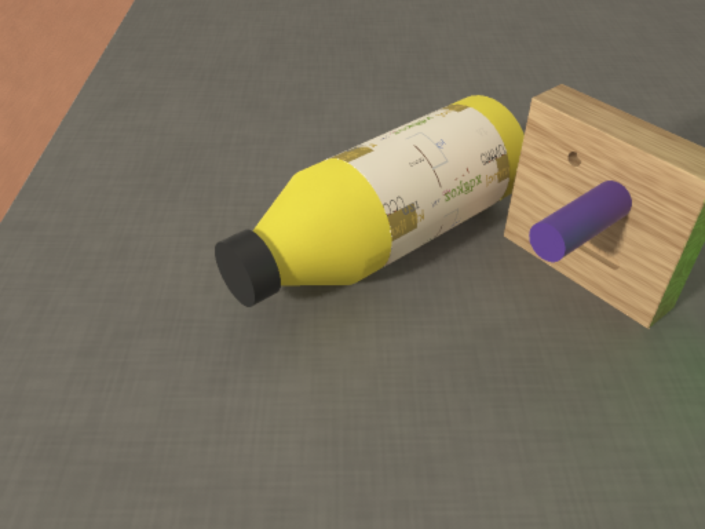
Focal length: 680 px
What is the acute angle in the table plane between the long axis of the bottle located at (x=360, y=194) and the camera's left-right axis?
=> 40°
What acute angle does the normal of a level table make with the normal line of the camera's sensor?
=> 48°
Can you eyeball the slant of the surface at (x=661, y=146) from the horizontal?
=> 0°
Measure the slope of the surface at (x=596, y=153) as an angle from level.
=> 90°
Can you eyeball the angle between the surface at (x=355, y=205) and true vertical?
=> 51°
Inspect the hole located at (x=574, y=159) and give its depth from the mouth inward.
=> 0.6 cm
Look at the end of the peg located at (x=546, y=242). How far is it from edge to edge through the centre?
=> 1.7 cm
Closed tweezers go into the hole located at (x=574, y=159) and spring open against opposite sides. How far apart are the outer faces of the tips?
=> 0.7 cm
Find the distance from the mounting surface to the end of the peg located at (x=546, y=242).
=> 4.4 cm
